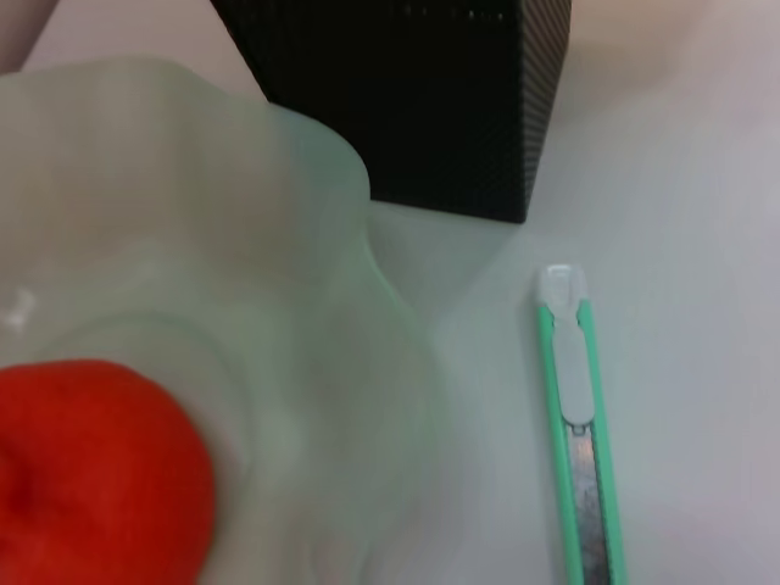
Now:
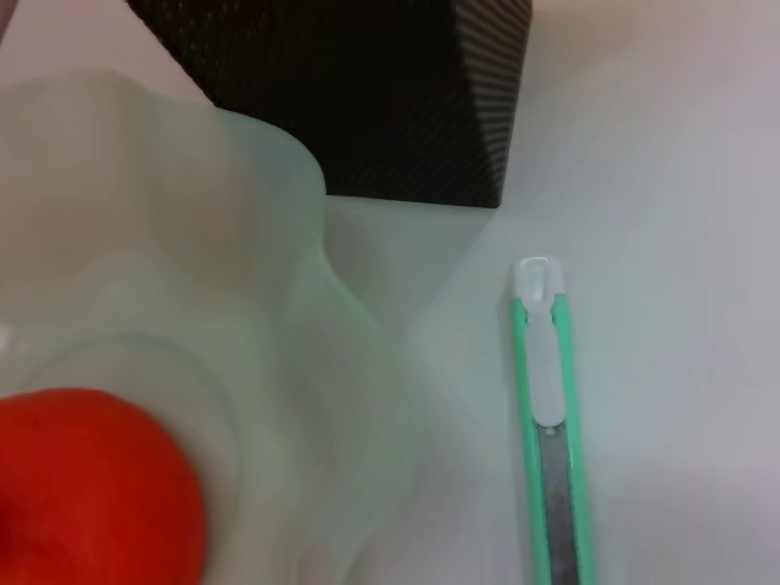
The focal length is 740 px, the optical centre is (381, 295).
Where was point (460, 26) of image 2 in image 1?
[523, 42]
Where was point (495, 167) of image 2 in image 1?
[526, 184]
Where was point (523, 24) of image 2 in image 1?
[561, 54]
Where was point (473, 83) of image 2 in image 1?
[524, 99]
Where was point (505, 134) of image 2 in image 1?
[537, 155]
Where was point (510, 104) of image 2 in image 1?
[543, 126]
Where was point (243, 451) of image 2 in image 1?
[255, 438]
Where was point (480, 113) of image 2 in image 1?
[525, 130]
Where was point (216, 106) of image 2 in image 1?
[269, 101]
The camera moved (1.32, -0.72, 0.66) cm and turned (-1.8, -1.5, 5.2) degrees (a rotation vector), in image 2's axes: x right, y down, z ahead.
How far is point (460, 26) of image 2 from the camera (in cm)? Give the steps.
In image 1: (523, 42)
Lens distortion: small
Corrected for the turn = (523, 42) rotated by (1.8, 1.5, -5.2) degrees = (520, 1)
Disparity in x = 520 - 460 = 60 px
Pixels from centre = 520 - 381 = 139 px
Depth = (focal length × move right - pixels from centre × move ahead) / disparity = (740 × 1.32 - 139 × 0.66) / 60 = (976.8 - 91.74) / 60 = 885.06 / 60 = 14.8 cm
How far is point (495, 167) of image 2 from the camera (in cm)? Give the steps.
In image 1: (526, 184)
Lens distortion: small
Corrected for the turn = (526, 184) rotated by (1.8, 1.5, -5.2) degrees = (535, 146)
Disparity in x = 535 - 495 = 40 px
Pixels from centre = 535 - 381 = 154 px
Depth = (focal length × move right - pixels from centre × move ahead) / disparity = (740 × 1.32 - 154 × 0.66) / 40 = (976.8 - 101.64) / 40 = 875.16 / 40 = 21.9 cm
